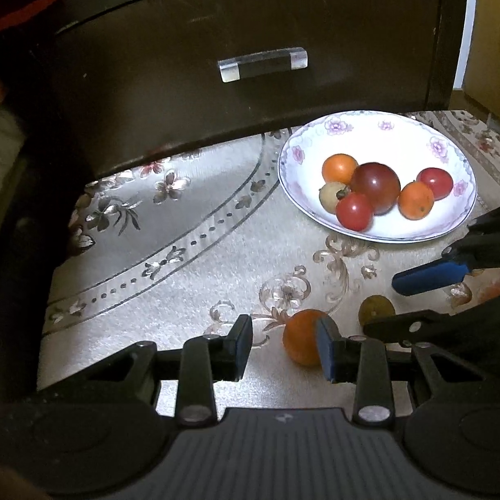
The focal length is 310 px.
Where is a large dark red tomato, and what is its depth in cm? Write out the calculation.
Location: (373, 179)
Opposite edges: (358, 166), (395, 203)
Apparent span = √((395 - 358)² + (203 - 166)²) = 52 px
Physical span ≈ 4.0 cm
Distance from the camera = focal length · physical span / apparent span = 310 · 4.0 / 52 = 23.8 cm
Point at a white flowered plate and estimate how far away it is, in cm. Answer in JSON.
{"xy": [395, 141], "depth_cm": 29.1}
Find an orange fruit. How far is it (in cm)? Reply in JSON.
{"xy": [416, 200], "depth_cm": 22.0}
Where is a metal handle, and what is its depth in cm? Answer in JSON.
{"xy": [284, 59], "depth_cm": 25.4}
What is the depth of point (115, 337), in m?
0.20
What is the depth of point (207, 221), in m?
0.26
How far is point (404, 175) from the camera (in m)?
0.27
